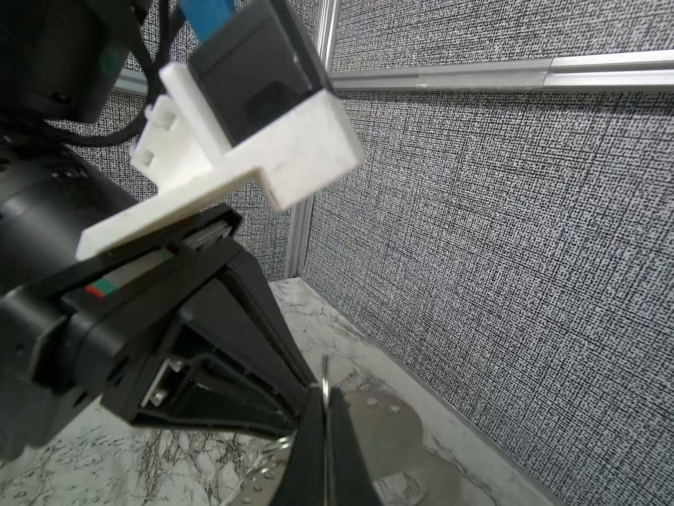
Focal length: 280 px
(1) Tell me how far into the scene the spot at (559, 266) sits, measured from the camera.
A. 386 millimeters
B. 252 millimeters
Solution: A
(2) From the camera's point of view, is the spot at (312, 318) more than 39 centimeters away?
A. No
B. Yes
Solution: B
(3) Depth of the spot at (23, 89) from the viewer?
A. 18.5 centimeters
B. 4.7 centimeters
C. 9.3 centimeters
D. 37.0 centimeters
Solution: C
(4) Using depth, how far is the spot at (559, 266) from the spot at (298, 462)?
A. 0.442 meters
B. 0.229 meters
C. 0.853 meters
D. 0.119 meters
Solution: A
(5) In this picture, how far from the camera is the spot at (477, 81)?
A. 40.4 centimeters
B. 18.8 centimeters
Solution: A
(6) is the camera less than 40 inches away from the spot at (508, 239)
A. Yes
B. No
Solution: A
